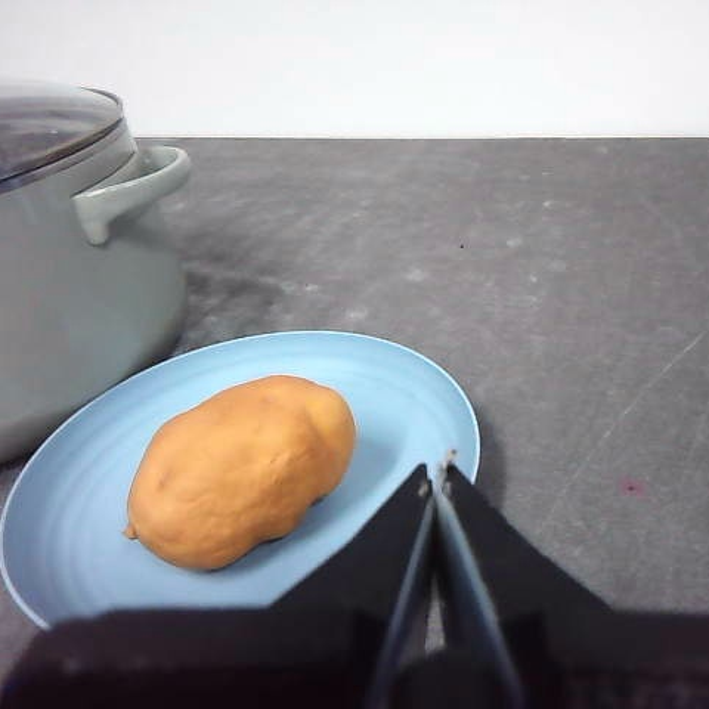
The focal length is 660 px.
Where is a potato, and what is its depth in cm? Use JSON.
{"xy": [242, 467], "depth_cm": 24.8}
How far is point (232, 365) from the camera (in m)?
0.370
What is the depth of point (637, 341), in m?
0.388
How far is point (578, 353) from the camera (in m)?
0.382
